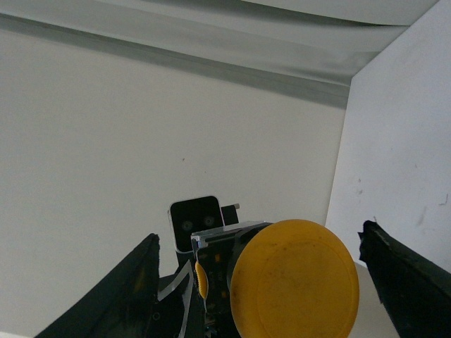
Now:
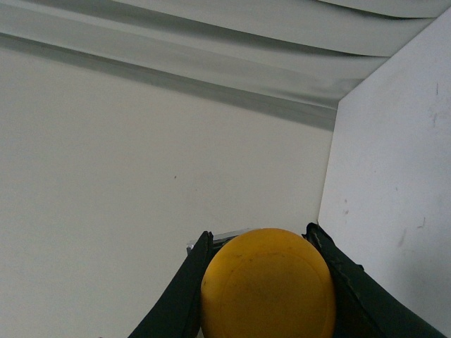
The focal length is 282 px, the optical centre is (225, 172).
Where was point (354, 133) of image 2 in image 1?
[368, 110]
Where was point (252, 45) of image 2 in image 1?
[262, 17]
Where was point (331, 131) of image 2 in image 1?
[343, 109]
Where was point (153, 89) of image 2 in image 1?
[159, 69]
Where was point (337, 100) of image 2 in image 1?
[350, 76]
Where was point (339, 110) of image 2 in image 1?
[352, 86]
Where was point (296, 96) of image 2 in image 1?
[307, 73]
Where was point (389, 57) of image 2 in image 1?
[408, 26]
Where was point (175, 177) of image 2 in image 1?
[183, 159]
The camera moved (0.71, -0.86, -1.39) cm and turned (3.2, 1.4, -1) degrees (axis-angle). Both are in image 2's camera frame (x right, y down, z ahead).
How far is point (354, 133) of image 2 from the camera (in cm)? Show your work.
Same point in image 1: (368, 110)
Lens distortion: small
Without the rotation = (368, 110) rotated by (-3.2, -1.4, 1) degrees = (359, 129)
Disparity in x = 359 - 354 = 5 px, too small to triangulate
Depth: about 67.9 cm
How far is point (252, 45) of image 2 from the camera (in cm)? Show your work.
Same point in image 1: (262, 17)
Lens distortion: small
Without the rotation = (262, 17) rotated by (-3.2, -1.4, 1) degrees = (257, 38)
Disparity in y = 38 - 45 = -7 px, too small to triangulate
Depth: about 57.7 cm
